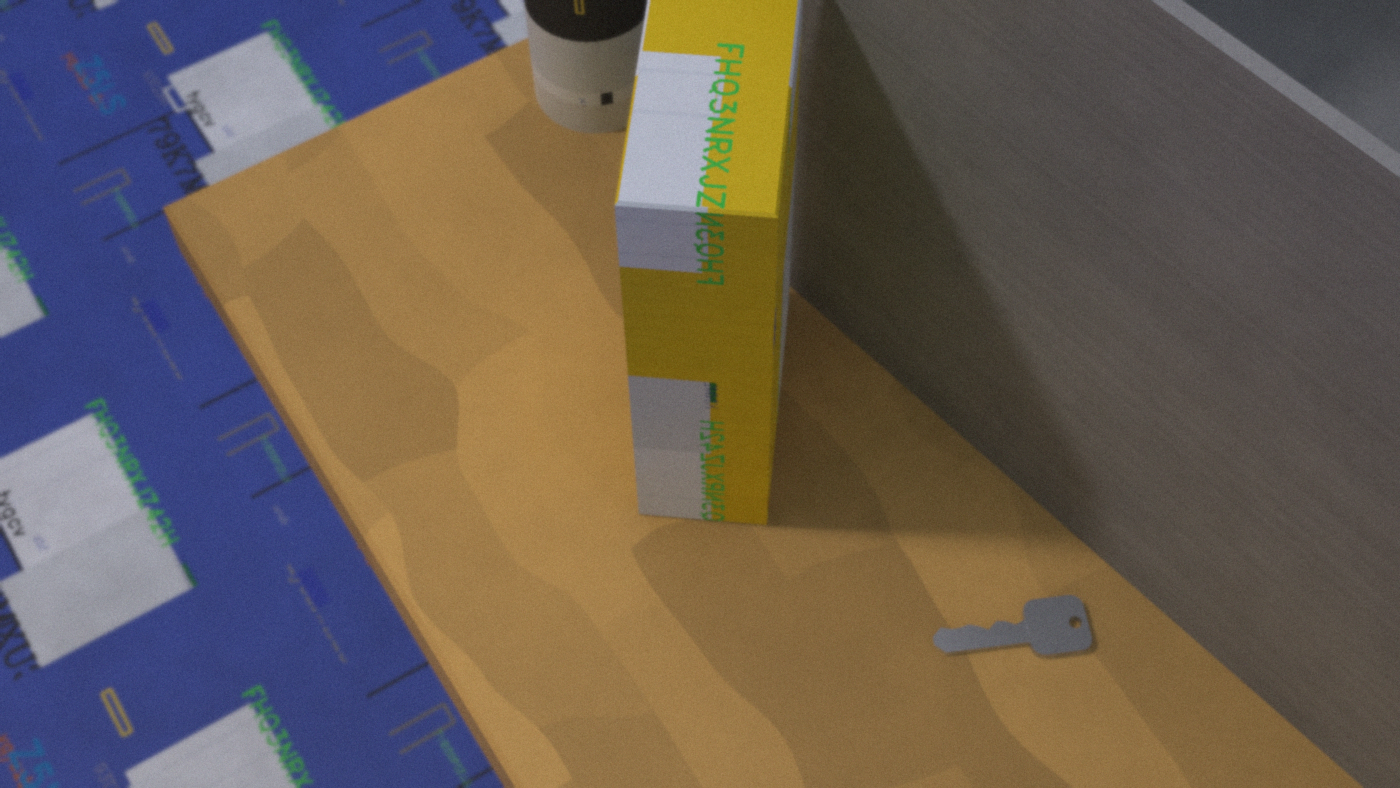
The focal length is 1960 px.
the box at x=708, y=250 depth from viewpoint = 492 millimeters.
greater camera distance (point x=1382, y=578, point x=1096, y=539) = Point x=1096, y=539.
the key at x=1032, y=631 observed depth = 588 millimeters.
point x=192, y=705 depth (from camera) = 1300 millimeters.
measured depth of point x=978, y=430 = 617 millimeters.
point x=1245, y=352 camera range = 482 millimeters.
point x=826, y=233 depth estimate = 617 millimeters.
